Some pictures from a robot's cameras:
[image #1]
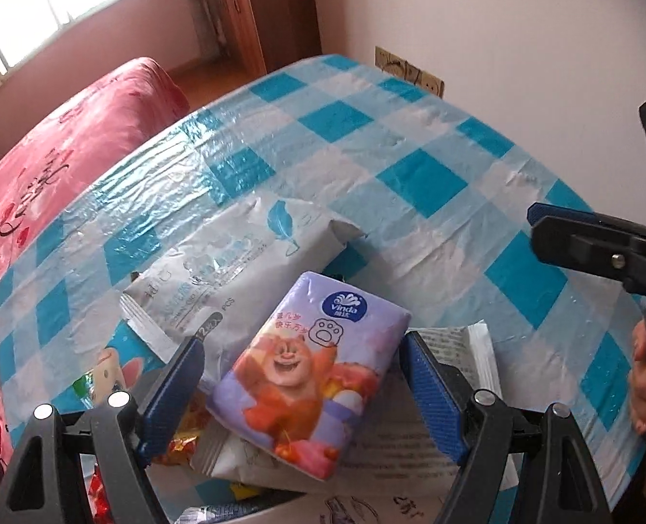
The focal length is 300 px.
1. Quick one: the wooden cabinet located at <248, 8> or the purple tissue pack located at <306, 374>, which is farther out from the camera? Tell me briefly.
The wooden cabinet is farther.
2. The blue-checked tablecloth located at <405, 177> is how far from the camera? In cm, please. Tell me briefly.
22.5 centimeters or so.
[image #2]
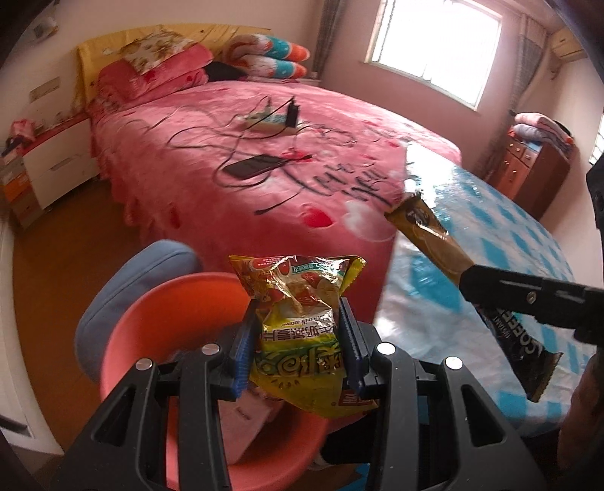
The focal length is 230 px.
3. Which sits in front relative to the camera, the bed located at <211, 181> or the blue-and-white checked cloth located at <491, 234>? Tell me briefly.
The blue-and-white checked cloth, I think.
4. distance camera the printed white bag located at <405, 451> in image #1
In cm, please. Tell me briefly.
Depth: 10.0 centimeters.
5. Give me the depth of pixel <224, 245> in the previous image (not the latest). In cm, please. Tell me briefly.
The depth is 16.4 centimeters.
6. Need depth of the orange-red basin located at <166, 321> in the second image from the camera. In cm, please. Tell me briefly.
It's 21.3 centimeters away.
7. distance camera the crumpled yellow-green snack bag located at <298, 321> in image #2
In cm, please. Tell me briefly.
Around 9.8 centimeters.
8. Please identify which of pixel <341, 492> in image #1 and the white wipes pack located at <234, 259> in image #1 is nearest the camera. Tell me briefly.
Pixel <341, 492> in image #1 is closest.
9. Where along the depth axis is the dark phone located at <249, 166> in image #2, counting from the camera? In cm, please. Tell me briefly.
The depth is 45.6 centimeters.
